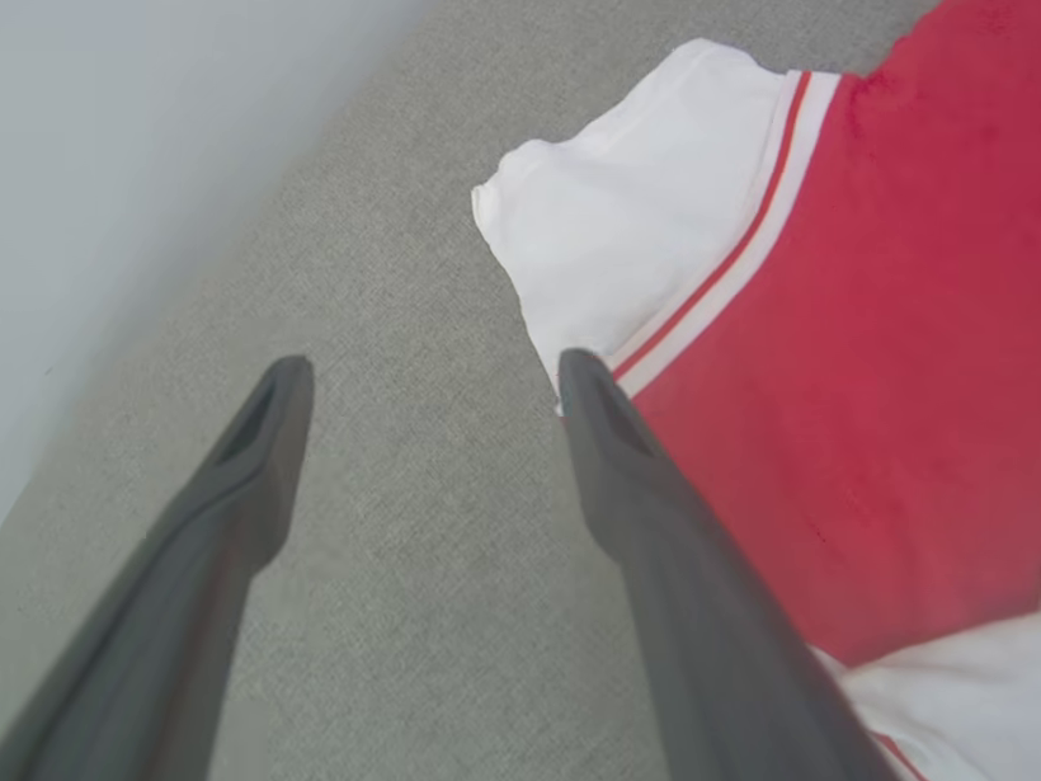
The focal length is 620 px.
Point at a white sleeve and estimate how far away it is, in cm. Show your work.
Pixel: (597, 220)
Edges: (514, 287), (783, 121)
Apparent span = √((783 − 514)² + (287 − 121)²) = 316 px
Physical span ≈ 12.9 cm
Distance from the camera = focal length × physical span / apparent span = 620 × 12.9 / 316 = 25.3 cm
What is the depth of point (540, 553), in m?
0.244
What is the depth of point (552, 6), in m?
0.327
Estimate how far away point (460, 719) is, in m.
0.238
